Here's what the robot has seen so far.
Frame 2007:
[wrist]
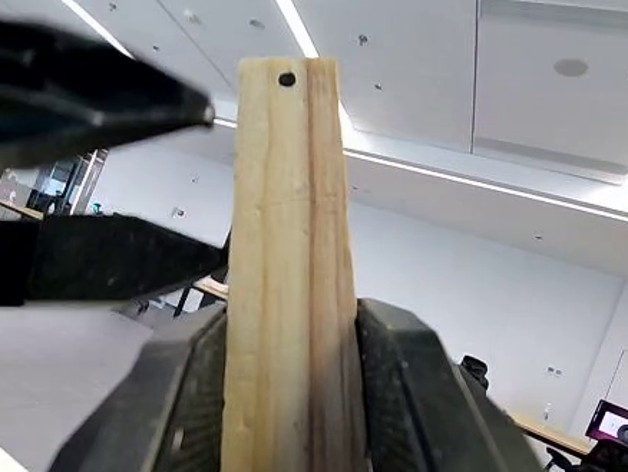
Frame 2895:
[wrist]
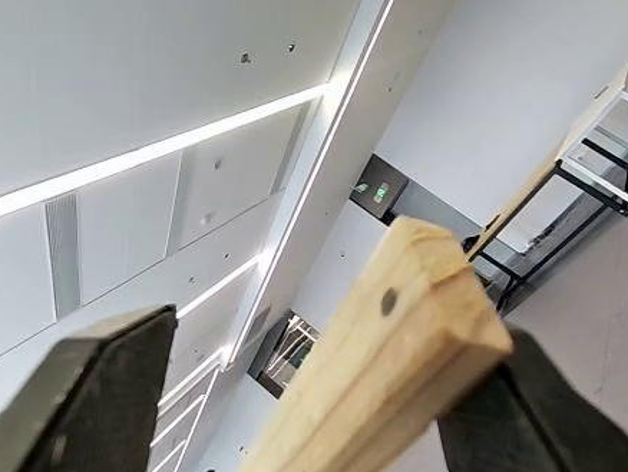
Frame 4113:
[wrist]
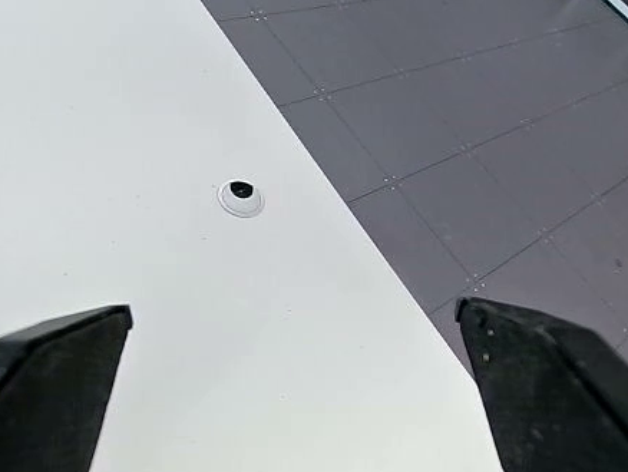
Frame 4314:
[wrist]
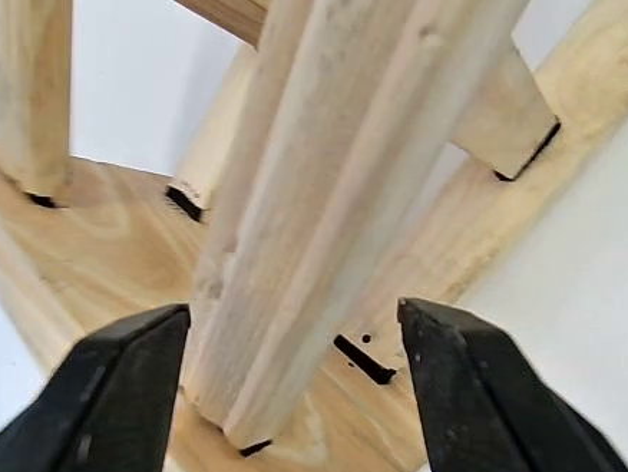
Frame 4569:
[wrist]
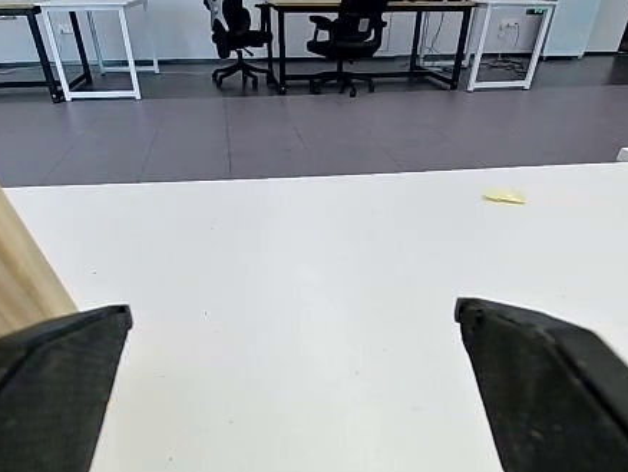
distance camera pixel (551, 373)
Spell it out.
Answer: sixty-five millimetres
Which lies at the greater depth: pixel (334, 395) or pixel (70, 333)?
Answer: pixel (334, 395)
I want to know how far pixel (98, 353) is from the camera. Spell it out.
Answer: eighty-six millimetres
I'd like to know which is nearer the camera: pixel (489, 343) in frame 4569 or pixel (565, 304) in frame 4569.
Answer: pixel (489, 343) in frame 4569
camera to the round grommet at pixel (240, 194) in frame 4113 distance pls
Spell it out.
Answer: five hundred thirty millimetres
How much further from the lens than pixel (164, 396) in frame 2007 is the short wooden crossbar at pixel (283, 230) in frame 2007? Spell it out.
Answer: forty-one millimetres
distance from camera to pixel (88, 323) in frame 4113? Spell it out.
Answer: eighty-three millimetres
